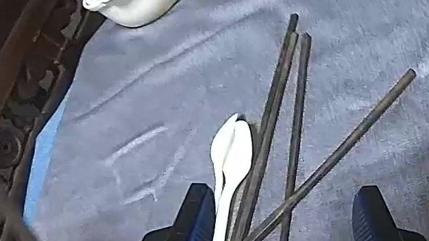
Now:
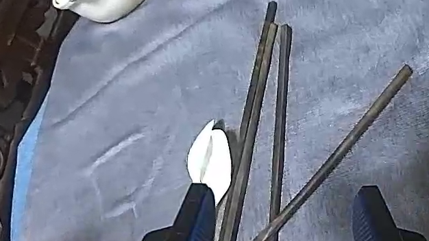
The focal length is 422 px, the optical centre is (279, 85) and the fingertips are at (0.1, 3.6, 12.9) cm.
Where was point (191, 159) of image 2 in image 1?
[214, 148]
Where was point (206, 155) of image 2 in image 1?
[229, 144]
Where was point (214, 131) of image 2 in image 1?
[237, 123]
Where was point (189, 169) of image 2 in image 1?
[212, 157]
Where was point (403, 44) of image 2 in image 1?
[408, 52]
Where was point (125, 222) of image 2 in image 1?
[144, 206]
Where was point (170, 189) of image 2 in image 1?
[191, 177]
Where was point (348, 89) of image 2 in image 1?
[359, 90]
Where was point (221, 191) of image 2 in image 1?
[239, 176]
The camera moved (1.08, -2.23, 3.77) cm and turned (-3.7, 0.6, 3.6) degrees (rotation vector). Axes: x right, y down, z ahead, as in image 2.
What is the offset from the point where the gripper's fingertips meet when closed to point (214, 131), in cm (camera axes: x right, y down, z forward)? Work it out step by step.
Match in image 1: (237, 123)
Lens distortion: small
Without the rotation = (237, 123) rotated by (3.7, -0.6, -3.6) degrees = (234, 98)
Parallax in y = 98 − 131 = -33 px
Pixels from centre = 98 − 85 = 13 px
Depth = (focal length × move down − pixels from centre × move ahead) / parallax = (422 × (-2.23) − 13 × 3.77) / (-33) = (-941.06 − 49.01) / (-33) = -990.07 / (-33) = 30.0 cm
Right of the camera ≈ -4.7 cm
Down from the camera ≈ 3.4 cm
From the fingertips = (right, down, depth) − fingertips = (-4.7, 3.4, 30.0) − (0.1, 3.6, 12.9) = (-4.8, -0.2, 17.1) cm
Is that point where the fingertips would close? no
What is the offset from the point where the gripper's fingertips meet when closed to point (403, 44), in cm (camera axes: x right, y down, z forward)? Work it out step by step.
Match in image 1: (408, 52)
Lens distortion: small
Without the rotation = (408, 52) rotated by (3.7, -0.6, -3.6) degrees = (401, 17)
Parallax in y = 17 − 44 = -27 px
Pixels from centre = 17 − 85 = -68 px
Depth = (focal length × move down − pixels from centre × move ahead) / parallax = (422 × (-2.23) − (-68) × 3.77) / (-27) = (-941.06 − (-256.36)) / (-27) = -684.7 / (-27) = 25.4 cm
Right of the camera ≈ 7.7 cm
Down from the camera ≈ -2.5 cm
From the fingertips = (right, down, depth) − fingertips = (7.7, -2.5, 25.4) − (0.1, 3.6, 12.9) = (7.6, -6.1, 12.5) cm
Is that point where the fingertips would close? no
